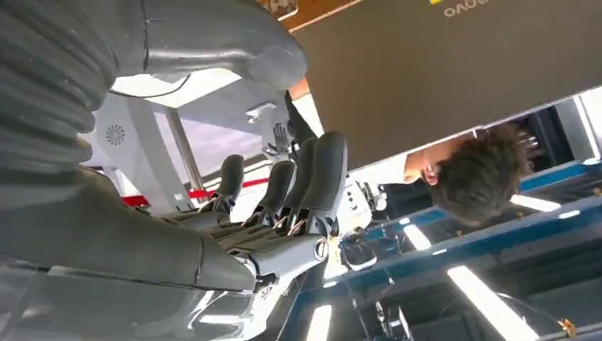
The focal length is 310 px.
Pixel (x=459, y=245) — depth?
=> around 372.7 cm
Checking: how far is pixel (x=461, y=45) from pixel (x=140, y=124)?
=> around 113.7 cm
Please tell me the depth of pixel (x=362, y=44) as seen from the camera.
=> around 31.9 cm
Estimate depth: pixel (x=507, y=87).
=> around 27.0 cm
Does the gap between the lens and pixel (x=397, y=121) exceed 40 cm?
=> no
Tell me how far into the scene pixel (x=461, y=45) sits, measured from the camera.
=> around 28.7 cm
